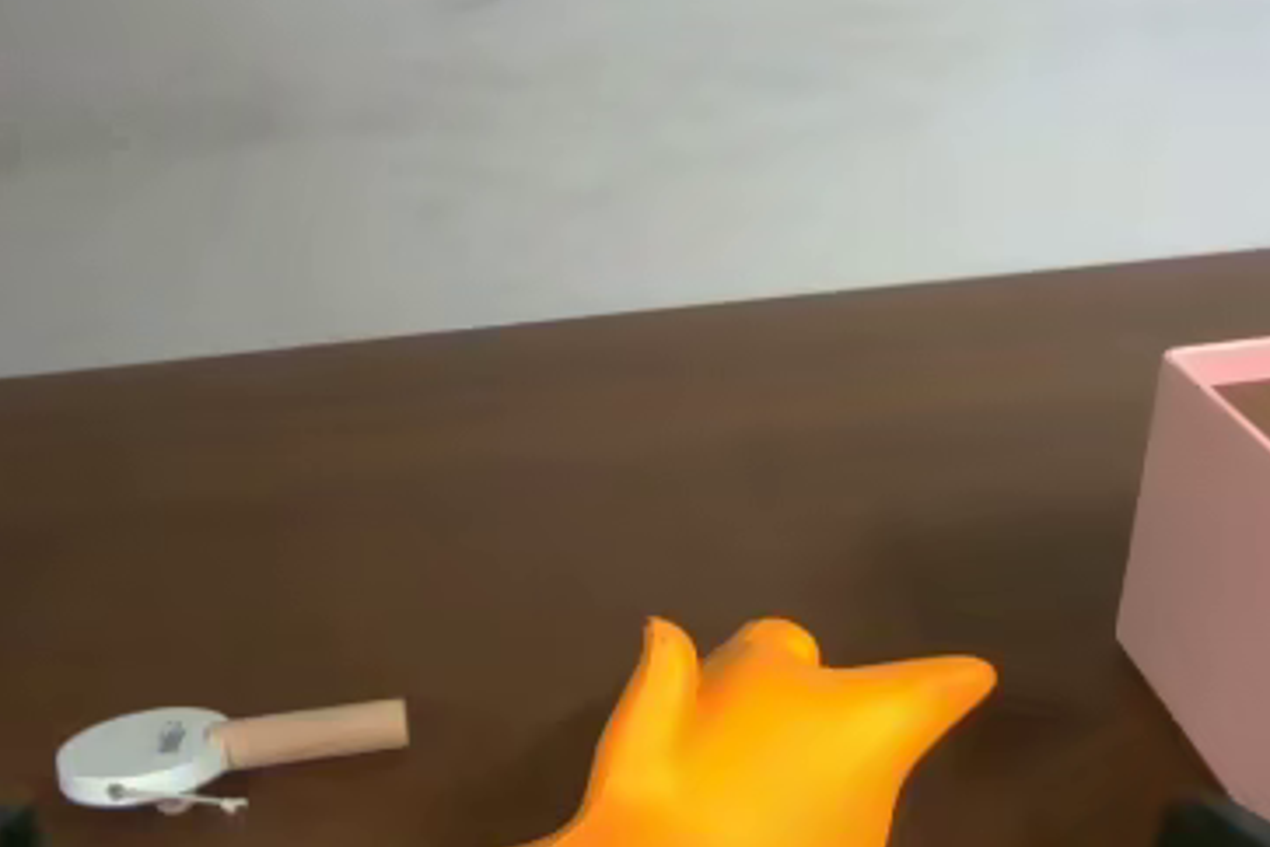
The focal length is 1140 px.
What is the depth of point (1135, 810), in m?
0.30
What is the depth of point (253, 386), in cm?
58.6
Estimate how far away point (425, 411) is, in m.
0.54
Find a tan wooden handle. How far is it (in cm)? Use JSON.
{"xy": [351, 729], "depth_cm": 34.1}
